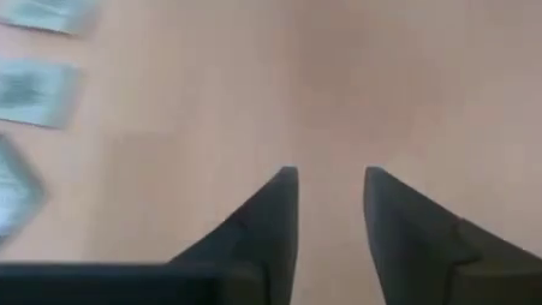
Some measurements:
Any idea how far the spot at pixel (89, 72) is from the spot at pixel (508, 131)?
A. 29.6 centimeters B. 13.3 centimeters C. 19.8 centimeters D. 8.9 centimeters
C
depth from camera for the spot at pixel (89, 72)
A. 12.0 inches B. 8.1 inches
B
